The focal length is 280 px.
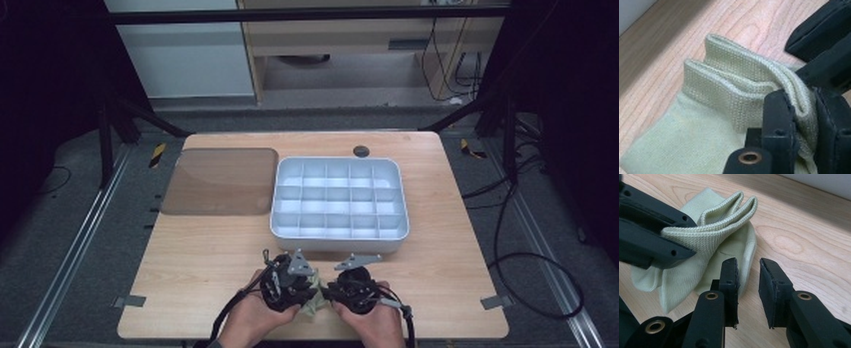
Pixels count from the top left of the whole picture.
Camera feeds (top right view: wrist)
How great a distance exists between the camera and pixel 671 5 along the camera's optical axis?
18.2cm

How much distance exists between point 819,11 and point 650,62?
9.8cm

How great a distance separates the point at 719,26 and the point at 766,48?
32 millimetres

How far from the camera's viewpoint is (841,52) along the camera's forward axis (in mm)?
113

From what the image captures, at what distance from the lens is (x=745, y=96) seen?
0.325 ft

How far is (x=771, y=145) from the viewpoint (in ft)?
0.223

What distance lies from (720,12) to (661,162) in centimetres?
9.8

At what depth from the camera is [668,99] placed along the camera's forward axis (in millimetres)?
161

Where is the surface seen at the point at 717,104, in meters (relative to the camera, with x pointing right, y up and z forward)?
(-0.006, -0.007, 0.110)

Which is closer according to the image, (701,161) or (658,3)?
(701,161)

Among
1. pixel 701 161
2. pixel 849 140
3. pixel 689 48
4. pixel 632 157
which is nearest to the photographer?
pixel 849 140

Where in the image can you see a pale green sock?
[712, 117]

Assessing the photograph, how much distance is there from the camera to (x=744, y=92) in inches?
3.96

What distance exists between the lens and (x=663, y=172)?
12.2 centimetres

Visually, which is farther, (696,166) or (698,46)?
(698,46)

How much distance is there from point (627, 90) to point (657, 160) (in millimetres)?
53

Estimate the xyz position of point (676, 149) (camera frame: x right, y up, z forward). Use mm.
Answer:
(-24, -27, 124)

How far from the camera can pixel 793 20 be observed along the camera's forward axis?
17.4 cm
